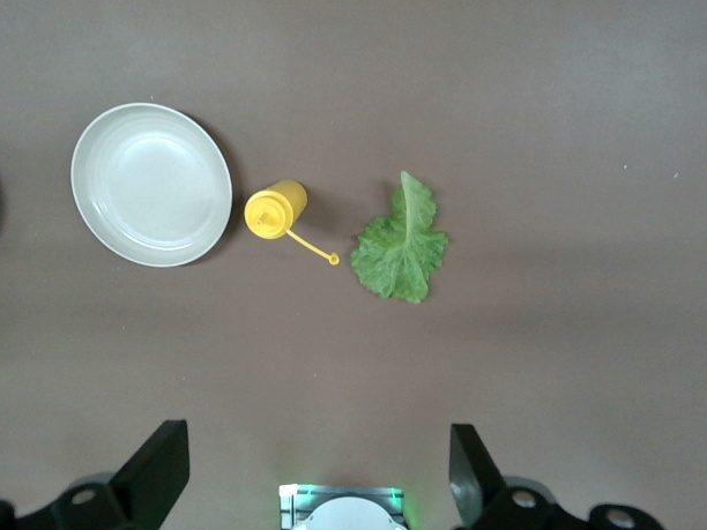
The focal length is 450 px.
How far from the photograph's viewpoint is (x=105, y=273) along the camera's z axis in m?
0.603

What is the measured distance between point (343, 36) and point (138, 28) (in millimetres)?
239

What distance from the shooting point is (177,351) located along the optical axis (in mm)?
634

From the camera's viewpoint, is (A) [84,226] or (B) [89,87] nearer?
(B) [89,87]

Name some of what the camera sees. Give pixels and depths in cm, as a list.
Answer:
- beige plate [150, 184]: 56.3 cm

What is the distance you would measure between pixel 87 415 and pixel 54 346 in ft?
0.382

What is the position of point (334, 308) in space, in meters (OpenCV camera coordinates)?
(-0.026, 0.060, 0.610)

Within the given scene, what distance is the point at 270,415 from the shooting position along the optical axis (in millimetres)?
660

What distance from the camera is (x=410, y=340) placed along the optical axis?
621 mm

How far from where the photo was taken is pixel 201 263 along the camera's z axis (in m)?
0.596

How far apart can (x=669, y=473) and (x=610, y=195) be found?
45.1cm

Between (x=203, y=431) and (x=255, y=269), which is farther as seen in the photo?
(x=203, y=431)

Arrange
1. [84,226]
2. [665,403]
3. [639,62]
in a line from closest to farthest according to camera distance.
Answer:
[639,62] → [84,226] → [665,403]

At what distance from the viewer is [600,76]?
1.709 feet

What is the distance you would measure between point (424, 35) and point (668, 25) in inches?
10.80

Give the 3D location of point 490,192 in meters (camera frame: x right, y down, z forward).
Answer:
(0.172, -0.091, 0.562)

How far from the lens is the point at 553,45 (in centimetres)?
51.3

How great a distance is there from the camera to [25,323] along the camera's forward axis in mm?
626
